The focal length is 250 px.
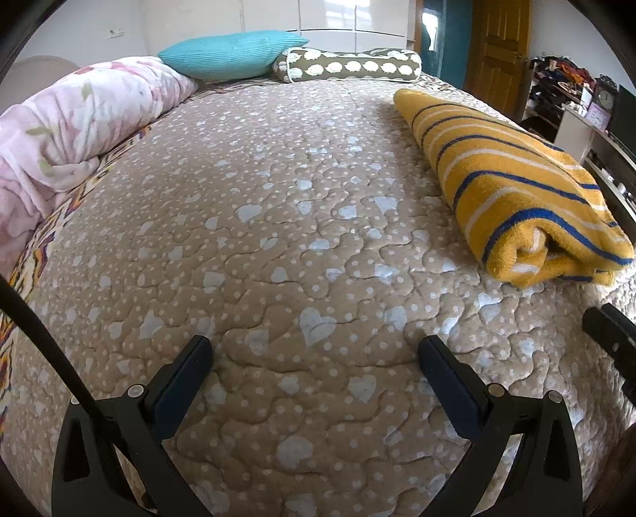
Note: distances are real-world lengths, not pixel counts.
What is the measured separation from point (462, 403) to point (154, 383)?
0.11 meters

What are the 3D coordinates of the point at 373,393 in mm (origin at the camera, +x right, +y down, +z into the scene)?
(25, 54, 92)

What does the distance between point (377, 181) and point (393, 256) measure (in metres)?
0.08

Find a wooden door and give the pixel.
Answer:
[501,52]

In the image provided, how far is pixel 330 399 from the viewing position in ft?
0.30

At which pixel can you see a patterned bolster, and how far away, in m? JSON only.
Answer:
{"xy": [350, 66], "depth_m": 0.477}

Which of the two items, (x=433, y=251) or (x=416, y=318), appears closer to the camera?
(x=416, y=318)

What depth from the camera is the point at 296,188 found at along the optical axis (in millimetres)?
180

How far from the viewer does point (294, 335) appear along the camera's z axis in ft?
0.36

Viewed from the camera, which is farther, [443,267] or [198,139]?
[198,139]

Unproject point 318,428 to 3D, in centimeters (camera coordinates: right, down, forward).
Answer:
(0.1, 6.6, 8.4)

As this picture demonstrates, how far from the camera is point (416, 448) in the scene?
75 millimetres

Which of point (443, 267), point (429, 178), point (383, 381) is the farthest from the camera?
point (429, 178)

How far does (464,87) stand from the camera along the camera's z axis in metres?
2.02

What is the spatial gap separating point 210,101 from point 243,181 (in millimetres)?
427

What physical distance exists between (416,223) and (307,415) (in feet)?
0.42

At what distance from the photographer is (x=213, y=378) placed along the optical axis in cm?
9.8

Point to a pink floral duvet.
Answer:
(72, 131)

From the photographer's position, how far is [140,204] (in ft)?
0.61

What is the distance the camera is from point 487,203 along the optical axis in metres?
0.10

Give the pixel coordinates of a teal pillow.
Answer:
(231, 54)

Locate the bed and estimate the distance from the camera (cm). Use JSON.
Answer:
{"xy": [286, 223], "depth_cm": 15.5}
